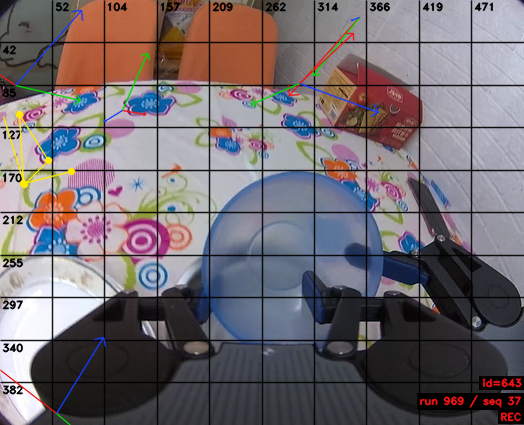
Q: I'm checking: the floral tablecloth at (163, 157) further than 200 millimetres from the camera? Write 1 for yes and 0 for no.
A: 1
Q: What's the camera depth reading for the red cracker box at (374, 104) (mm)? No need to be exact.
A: 445 millimetres
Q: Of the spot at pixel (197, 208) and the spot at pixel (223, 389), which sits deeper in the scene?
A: the spot at pixel (197, 208)
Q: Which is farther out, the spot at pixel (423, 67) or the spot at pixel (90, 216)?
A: the spot at pixel (423, 67)
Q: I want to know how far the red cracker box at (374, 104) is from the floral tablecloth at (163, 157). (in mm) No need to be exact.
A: 422 millimetres
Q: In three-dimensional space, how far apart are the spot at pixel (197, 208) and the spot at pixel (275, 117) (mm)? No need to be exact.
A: 266 millimetres
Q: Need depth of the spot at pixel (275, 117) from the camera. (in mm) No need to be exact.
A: 430 millimetres
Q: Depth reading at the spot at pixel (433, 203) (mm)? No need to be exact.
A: 450 millimetres
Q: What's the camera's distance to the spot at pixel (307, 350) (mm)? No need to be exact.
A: 57 millimetres
